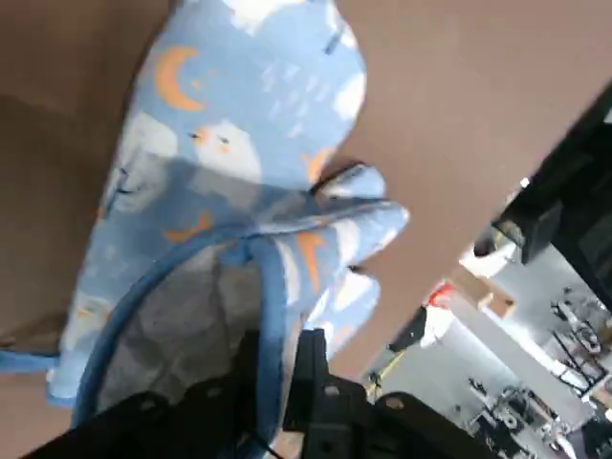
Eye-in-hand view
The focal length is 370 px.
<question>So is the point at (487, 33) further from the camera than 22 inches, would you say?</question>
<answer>Nope.</answer>
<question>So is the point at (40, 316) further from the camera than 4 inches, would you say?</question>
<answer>Yep.</answer>
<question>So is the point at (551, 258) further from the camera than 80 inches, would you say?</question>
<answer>Yep.</answer>
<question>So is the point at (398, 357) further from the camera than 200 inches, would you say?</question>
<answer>Nope.</answer>
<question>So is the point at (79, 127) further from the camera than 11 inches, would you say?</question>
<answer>Nope.</answer>
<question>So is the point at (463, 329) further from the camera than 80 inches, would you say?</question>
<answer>Yep.</answer>
